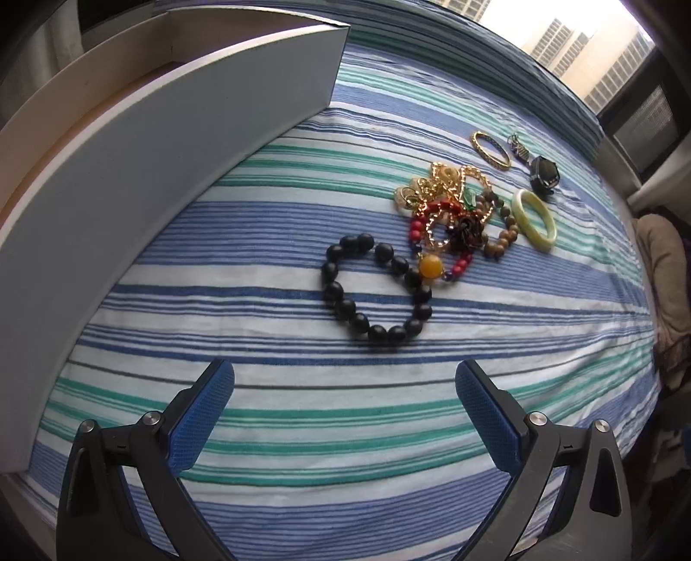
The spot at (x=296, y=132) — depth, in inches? It's 8.5 inches away.
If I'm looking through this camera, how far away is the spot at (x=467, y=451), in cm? 15.1 centimeters.
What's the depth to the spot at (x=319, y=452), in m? Roughly 0.134 meters.
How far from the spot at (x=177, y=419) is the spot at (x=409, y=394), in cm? Somewhere around 13.6 centimeters.
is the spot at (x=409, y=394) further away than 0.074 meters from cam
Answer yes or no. yes
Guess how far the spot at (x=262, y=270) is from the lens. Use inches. It's 6.5 inches away.
